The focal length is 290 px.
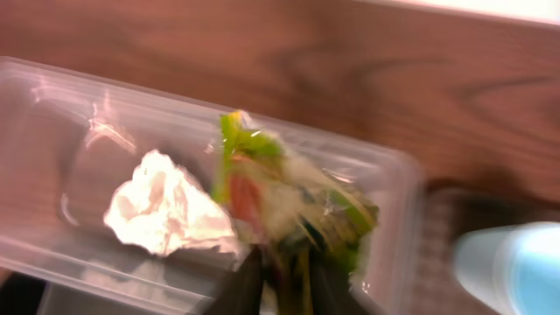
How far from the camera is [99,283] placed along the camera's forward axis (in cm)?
26.5

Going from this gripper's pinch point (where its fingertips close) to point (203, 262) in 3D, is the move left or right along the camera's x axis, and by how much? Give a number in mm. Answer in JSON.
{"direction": "left", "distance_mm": 73}

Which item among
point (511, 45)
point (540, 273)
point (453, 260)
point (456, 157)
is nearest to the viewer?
point (540, 273)

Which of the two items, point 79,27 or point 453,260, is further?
point 79,27

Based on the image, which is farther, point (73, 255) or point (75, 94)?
point (75, 94)

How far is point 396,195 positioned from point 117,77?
0.320 meters

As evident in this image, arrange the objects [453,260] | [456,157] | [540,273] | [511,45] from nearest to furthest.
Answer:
1. [540,273]
2. [453,260]
3. [456,157]
4. [511,45]

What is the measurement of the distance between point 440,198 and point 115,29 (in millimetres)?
394

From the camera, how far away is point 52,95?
12.11 inches

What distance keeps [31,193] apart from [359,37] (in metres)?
0.380

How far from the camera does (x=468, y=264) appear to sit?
233 mm

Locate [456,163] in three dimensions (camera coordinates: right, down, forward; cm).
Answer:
(17.4, 0.5, 28.1)

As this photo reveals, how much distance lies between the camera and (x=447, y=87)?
0.298 meters

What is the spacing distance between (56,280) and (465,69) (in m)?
0.462

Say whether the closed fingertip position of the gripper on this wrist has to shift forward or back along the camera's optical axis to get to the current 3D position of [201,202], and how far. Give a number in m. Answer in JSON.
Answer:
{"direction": "forward", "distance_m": 0.166}

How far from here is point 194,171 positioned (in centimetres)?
28.4

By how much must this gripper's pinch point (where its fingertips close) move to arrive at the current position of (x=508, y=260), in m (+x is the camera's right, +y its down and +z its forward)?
(0.148, 0.032, 0.087)

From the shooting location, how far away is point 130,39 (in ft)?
1.048

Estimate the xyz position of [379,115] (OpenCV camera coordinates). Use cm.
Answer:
(10.1, -4.5, 29.4)

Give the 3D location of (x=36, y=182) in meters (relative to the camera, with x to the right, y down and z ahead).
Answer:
(-0.251, 0.025, 0.287)

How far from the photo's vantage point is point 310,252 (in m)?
0.086

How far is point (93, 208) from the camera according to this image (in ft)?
0.915

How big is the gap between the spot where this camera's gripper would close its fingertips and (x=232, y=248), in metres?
0.183

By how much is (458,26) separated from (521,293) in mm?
272

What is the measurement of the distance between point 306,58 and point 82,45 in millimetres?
255

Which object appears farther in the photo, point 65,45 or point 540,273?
point 65,45

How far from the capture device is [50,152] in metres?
0.293
